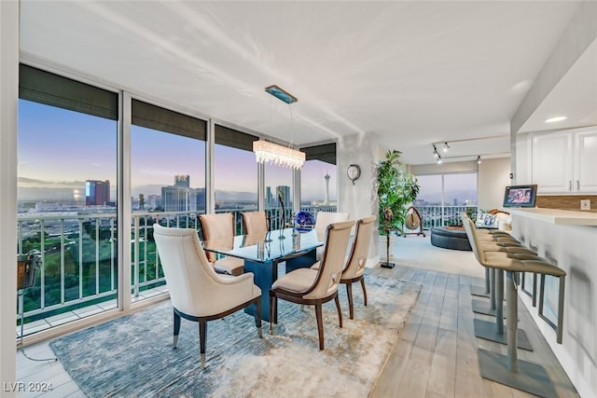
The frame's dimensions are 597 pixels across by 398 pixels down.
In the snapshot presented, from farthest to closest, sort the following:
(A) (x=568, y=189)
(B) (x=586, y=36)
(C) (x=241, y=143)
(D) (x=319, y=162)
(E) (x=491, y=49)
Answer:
(D) (x=319, y=162), (C) (x=241, y=143), (A) (x=568, y=189), (E) (x=491, y=49), (B) (x=586, y=36)

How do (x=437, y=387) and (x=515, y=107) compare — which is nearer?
(x=437, y=387)

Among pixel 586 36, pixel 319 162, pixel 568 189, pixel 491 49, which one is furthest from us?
pixel 319 162

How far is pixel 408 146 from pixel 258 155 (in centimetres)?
413

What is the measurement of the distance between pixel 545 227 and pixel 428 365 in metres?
1.69

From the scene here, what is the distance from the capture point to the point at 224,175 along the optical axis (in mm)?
3965

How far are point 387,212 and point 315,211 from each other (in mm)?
1858

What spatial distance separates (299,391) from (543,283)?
73.0 inches

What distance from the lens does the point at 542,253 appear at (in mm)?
2338

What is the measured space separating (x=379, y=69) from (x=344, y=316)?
97.0 inches

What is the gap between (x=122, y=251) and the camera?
2.68m

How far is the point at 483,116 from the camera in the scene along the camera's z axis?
3496mm

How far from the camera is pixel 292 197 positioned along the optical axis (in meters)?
5.41

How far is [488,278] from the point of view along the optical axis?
10.1 feet

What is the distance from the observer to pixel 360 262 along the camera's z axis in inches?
104

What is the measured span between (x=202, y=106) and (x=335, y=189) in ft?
9.59

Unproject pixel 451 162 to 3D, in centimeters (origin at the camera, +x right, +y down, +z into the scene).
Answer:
(495, -118, 800)

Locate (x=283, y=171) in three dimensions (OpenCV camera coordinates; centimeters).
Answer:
(-32, -58, 508)

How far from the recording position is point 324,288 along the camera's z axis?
2059 mm

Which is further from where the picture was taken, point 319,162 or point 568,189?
point 319,162

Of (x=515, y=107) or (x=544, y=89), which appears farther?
(x=515, y=107)

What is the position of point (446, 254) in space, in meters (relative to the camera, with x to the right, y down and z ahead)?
(3.19, 1.21, 5.31)

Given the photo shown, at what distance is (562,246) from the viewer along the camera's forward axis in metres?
1.92
